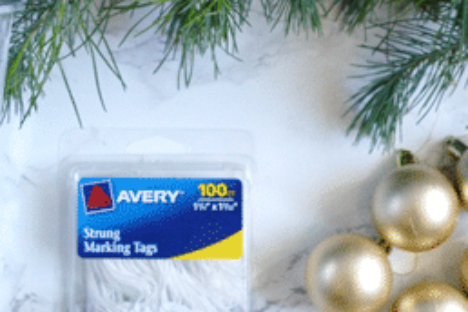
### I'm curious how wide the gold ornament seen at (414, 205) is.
37 millimetres

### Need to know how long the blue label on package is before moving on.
73 millimetres

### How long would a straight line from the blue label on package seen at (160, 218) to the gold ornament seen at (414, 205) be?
111 millimetres

